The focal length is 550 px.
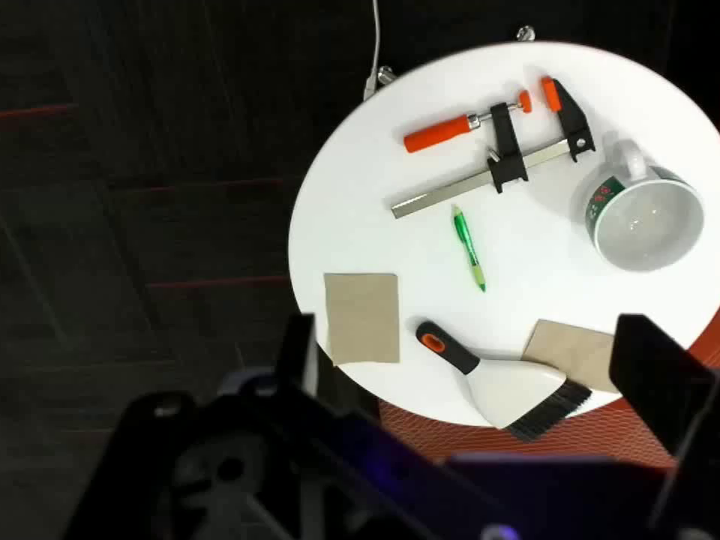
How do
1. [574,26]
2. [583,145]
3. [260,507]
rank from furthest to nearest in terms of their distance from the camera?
1. [574,26]
2. [583,145]
3. [260,507]

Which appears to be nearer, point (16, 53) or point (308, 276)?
point (308, 276)

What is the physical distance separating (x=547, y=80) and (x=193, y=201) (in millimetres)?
1080

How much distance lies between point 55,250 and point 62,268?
6.0cm

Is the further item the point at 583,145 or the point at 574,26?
the point at 574,26

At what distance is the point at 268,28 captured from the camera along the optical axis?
4.040 ft

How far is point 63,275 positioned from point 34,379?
1.612 ft

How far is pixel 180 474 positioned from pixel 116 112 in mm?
1459

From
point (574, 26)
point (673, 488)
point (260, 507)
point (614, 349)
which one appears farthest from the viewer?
point (574, 26)

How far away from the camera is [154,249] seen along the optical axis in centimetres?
156.9

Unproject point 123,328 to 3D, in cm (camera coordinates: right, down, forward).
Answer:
(-74.5, 18.6, 173.2)

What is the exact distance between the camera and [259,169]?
55.61 inches

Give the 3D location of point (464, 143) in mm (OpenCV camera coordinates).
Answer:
(128, -154, 672)

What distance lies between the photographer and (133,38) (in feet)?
4.153

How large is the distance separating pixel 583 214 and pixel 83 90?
1204 mm

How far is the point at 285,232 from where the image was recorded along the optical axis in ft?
4.935

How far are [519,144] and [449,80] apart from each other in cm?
11.8

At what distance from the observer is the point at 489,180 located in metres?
0.688

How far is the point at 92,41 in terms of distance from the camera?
4.184 feet

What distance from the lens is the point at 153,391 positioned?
1868 mm

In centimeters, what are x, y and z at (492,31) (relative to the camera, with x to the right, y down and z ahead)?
(28.6, -51.6, 119.0)

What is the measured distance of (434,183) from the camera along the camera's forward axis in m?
0.702

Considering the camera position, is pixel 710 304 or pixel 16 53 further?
pixel 16 53
